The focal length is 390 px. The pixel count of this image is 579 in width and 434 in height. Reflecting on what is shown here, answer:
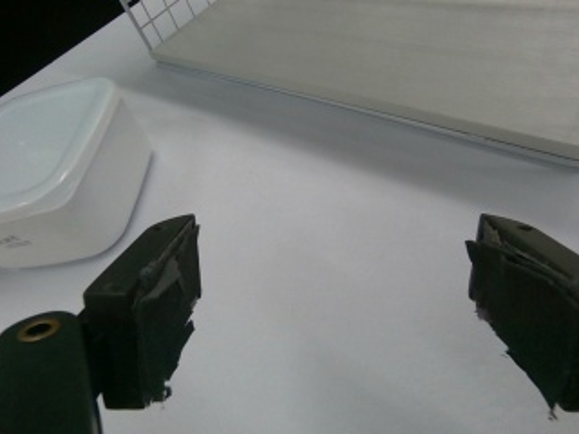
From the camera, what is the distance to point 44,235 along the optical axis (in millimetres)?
235

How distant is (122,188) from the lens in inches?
10.40

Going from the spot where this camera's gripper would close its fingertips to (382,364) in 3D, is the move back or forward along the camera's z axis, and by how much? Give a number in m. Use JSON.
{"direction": "forward", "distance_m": 0.061}

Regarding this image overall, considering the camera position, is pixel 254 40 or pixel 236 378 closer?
pixel 236 378

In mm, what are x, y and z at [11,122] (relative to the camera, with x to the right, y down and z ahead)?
(-195, -67, 280)

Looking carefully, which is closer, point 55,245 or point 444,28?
point 55,245

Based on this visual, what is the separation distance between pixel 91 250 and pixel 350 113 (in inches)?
7.82

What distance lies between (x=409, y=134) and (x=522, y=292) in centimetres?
19.0

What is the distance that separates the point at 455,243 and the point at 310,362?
0.309 ft

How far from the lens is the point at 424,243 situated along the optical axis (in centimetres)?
20.3

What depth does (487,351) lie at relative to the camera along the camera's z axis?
164mm

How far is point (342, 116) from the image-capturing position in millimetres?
283

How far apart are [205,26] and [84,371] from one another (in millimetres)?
416

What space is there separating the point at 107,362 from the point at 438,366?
0.465ft

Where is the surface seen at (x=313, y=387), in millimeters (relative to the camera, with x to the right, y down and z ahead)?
(11, 77, 176)

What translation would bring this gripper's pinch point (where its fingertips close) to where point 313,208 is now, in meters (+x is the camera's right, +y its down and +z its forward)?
(0.003, -0.013, 0.127)

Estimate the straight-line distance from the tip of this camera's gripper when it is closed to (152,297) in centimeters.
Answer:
5.4

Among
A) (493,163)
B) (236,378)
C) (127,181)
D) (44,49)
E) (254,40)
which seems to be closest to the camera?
(236,378)

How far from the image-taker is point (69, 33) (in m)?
0.630

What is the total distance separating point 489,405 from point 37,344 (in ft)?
0.519

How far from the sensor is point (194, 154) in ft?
0.992

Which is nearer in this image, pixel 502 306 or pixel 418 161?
pixel 502 306

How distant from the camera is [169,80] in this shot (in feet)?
1.269

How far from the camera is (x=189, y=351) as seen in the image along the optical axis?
0.670 feet

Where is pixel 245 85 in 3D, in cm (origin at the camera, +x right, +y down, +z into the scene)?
(-3.8, -11.4, 34.2)

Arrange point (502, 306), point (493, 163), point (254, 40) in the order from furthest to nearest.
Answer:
point (254, 40)
point (493, 163)
point (502, 306)

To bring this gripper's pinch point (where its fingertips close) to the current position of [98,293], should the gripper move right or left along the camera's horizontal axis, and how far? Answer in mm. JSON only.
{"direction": "left", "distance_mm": 45}
